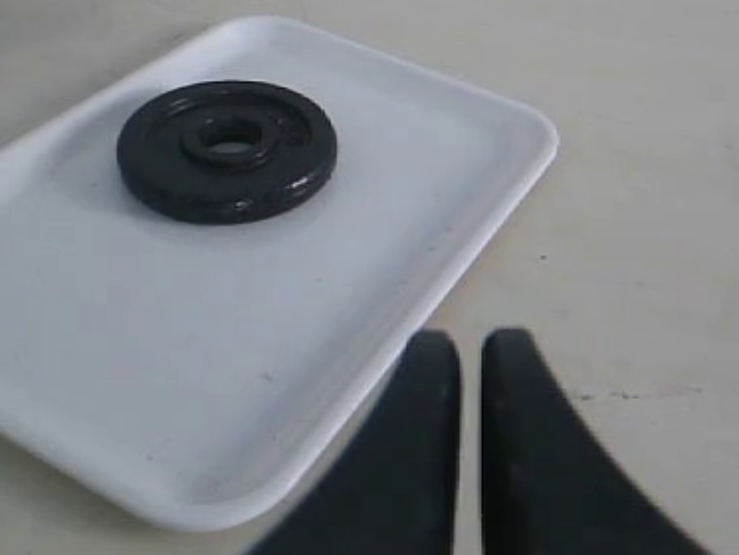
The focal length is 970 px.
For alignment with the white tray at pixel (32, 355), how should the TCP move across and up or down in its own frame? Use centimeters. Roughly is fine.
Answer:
Left: 15 cm; down: 12 cm
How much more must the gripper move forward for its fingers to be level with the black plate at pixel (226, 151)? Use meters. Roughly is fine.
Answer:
0.31 m
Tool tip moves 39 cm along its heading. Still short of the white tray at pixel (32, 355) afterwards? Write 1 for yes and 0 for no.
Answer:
0
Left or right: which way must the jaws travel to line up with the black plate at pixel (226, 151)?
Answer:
Left
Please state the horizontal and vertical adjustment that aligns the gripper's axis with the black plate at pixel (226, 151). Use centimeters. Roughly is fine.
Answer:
Left: 11 cm; down: 9 cm
